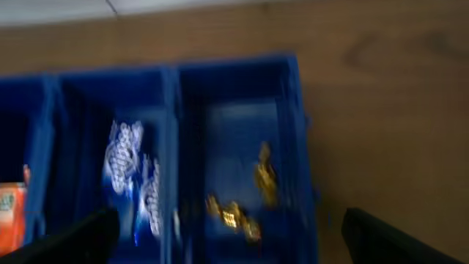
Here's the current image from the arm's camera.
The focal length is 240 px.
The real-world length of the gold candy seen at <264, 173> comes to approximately 5.5 centimeters.
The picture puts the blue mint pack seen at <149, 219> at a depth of 20.9 centimeters.
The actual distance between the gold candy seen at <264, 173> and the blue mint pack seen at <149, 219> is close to 11.5 centimeters.
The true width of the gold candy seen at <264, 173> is 2.0 centimeters.
